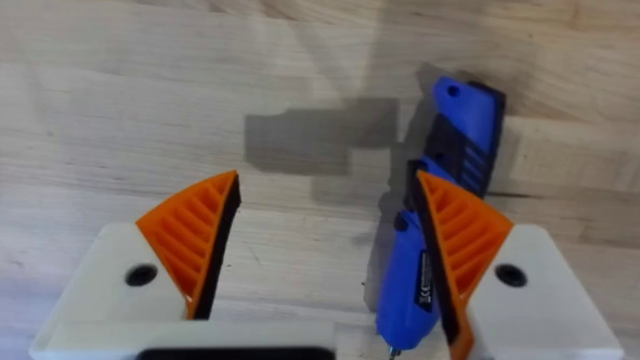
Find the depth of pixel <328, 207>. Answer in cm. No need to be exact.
30 cm
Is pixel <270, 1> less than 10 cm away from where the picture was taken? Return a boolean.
False
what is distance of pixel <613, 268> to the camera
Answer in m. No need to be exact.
0.31 m
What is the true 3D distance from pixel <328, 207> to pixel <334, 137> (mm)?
56 mm
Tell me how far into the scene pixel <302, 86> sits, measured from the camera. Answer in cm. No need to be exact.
26 cm
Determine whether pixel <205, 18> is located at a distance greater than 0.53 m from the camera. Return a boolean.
False
